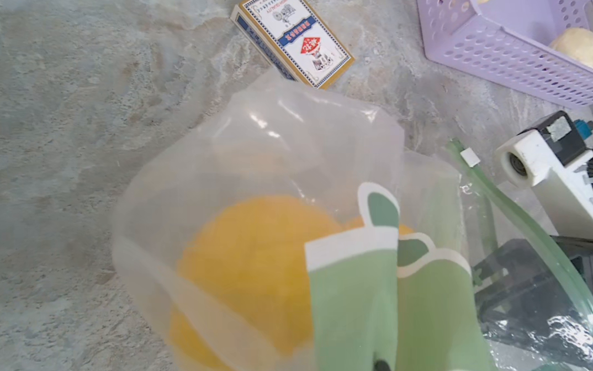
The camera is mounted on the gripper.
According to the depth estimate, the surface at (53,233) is 9 inches from the camera.
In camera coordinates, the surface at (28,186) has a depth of 9 inches.
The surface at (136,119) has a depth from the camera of 10 inches.
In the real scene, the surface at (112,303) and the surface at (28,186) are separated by 3 inches, point to point.
